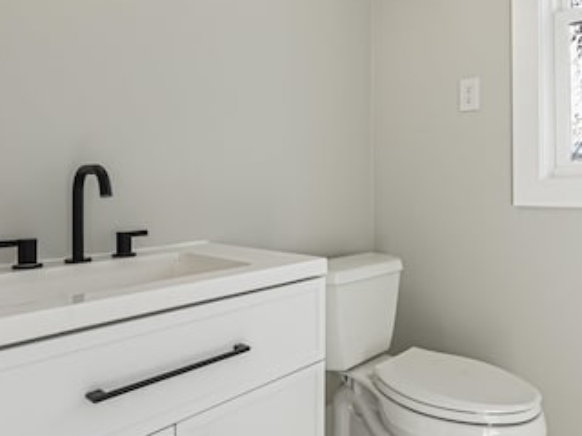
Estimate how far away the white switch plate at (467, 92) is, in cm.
177.7
